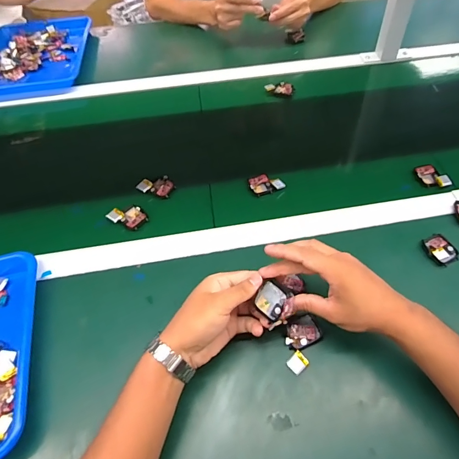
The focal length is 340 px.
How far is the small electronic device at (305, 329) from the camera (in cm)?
43.4
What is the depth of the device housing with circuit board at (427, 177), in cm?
59.6
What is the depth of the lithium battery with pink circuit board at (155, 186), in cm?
58.8
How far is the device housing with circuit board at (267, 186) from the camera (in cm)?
58.9
